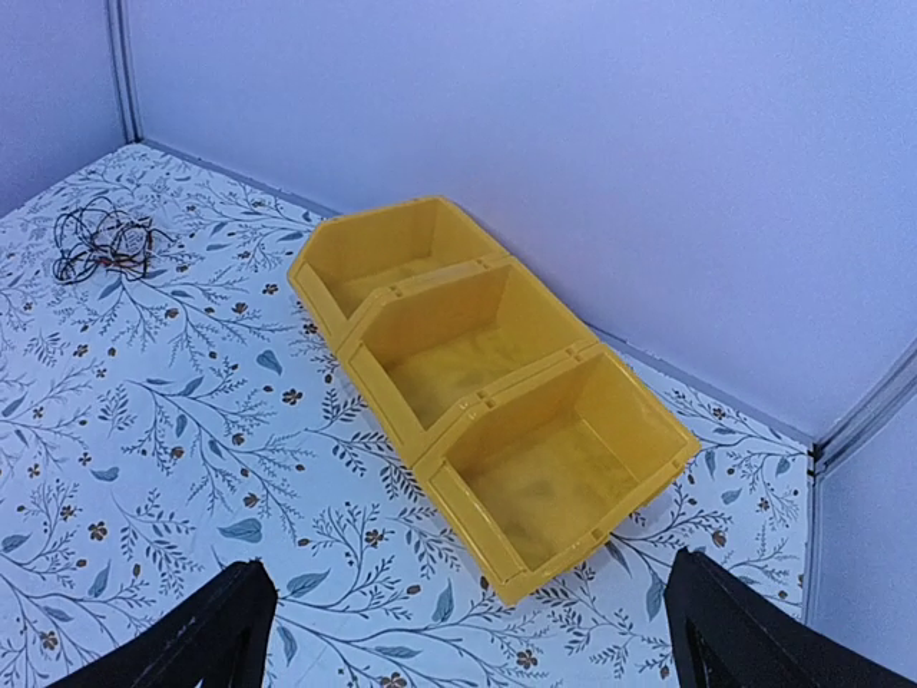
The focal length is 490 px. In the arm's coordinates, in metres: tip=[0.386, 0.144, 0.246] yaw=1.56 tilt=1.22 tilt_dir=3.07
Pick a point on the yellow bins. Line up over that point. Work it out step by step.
Yellow bins: at (437, 283)
Where the gripper would land: (408, 677)
Error right in the picture ~ 0.005 m
Error up in the picture ~ 0.287 m
Picture right, in the arm's axes = (cos(yaw), sin(yaw)) = (cos(1.56), sin(1.56)) = (0.011, 1.000)
Picture up, in the arm's axes = (-sin(yaw), cos(yaw)) = (-1.000, 0.011)
Move = error right * picture right + error up * picture up = 0.005 * (0.011, 1.000) + 0.287 * (-1.000, 0.011) = (-0.287, 0.008) m
New position = tip + move = (0.386, 0.144) + (-0.287, 0.008) = (0.099, 0.152) m
Length of the move = sqrt((-0.287)**2 + 0.008**2) = 0.287 m
Already lined up (within 0.02 m)? 0.287 >= 0.02, so no
